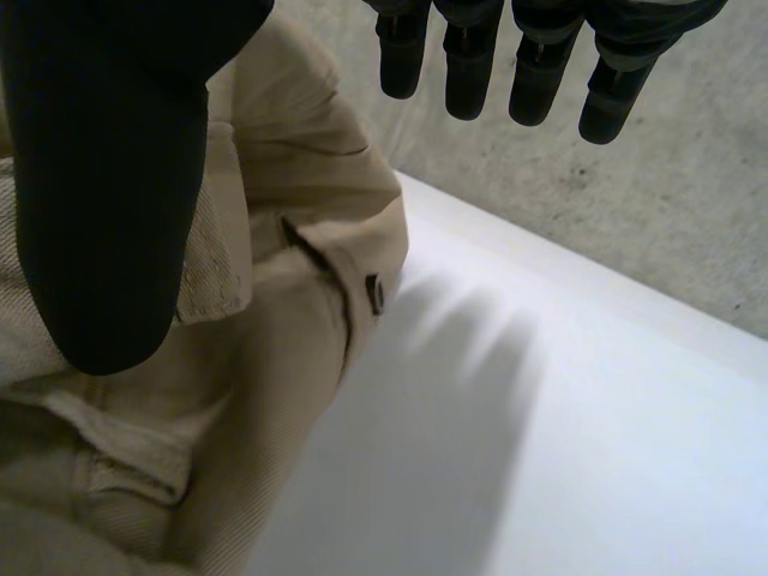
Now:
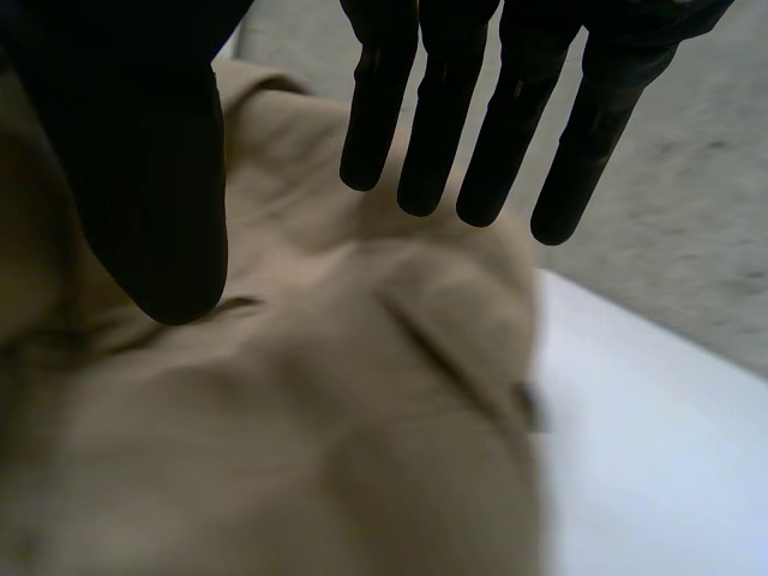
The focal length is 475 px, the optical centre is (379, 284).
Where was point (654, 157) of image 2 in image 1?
[502, 70]
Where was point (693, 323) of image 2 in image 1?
[537, 218]
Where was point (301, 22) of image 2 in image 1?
out of view
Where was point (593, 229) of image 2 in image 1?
[455, 140]
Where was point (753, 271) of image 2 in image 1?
[580, 169]
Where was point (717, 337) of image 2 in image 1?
[555, 228]
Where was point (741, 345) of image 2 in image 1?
[573, 233]
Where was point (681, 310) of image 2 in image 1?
[528, 207]
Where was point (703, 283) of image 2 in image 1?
[544, 183]
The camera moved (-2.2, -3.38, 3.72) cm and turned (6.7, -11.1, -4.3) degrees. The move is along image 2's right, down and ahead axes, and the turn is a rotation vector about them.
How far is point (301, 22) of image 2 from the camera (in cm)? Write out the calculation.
Same point in image 1: out of view, so can't triangulate
Depth ≈ 70.1 cm
